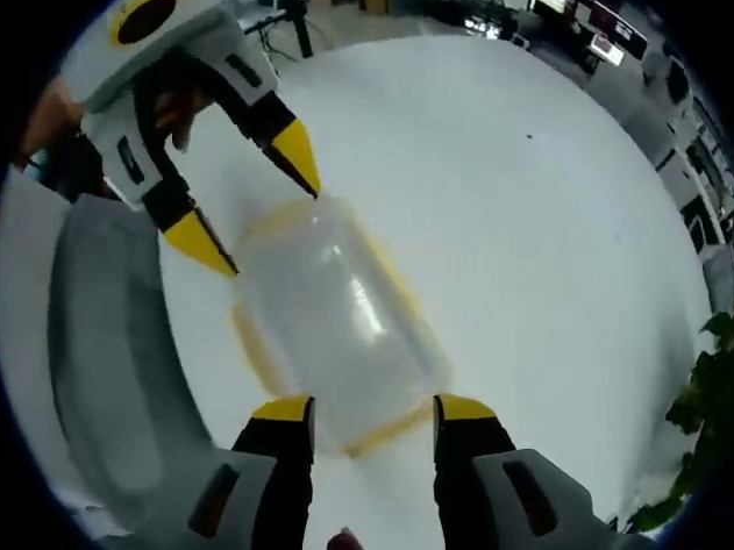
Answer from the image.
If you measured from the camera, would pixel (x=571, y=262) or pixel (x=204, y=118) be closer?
Closer: pixel (x=571, y=262)
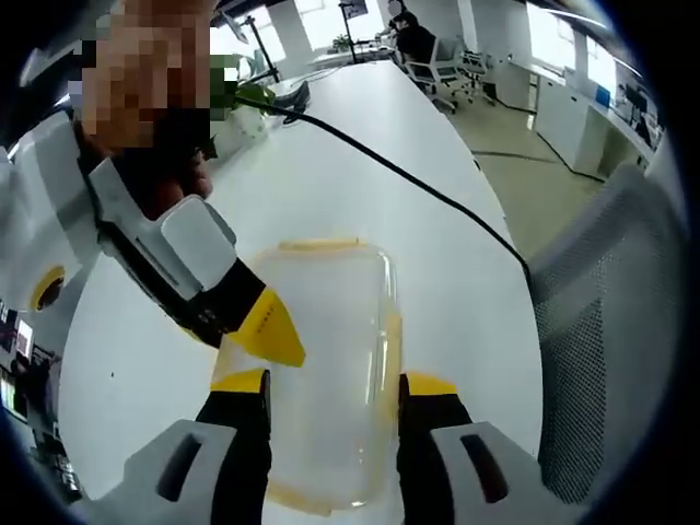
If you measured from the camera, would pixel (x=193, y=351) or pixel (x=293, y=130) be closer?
Closer: pixel (x=193, y=351)
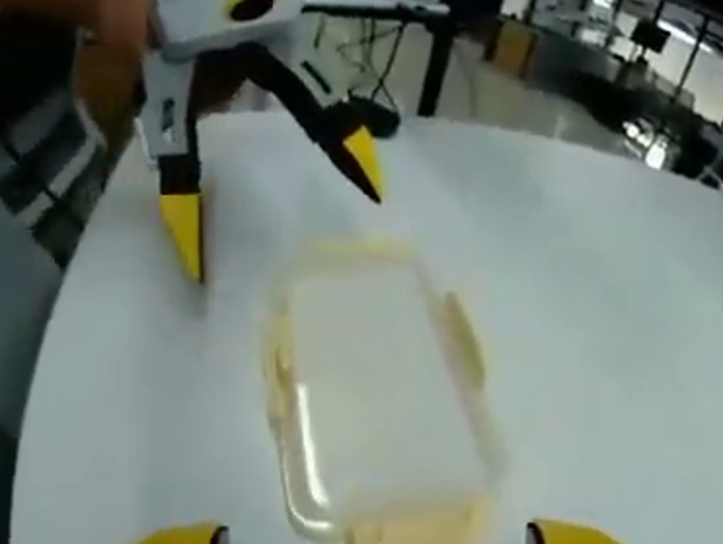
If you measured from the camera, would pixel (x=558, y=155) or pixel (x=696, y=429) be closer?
Closer: pixel (x=696, y=429)
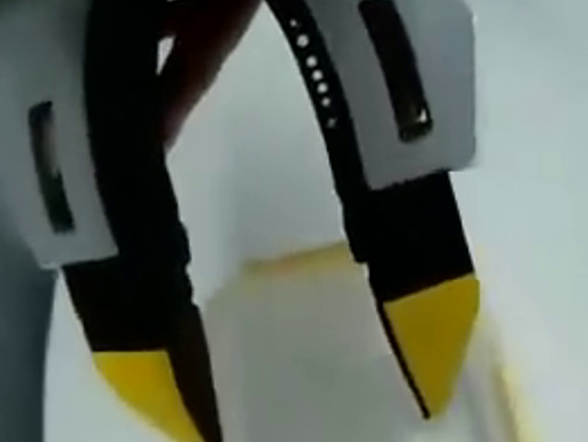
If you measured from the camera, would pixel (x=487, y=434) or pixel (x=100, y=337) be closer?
Closer: pixel (x=100, y=337)
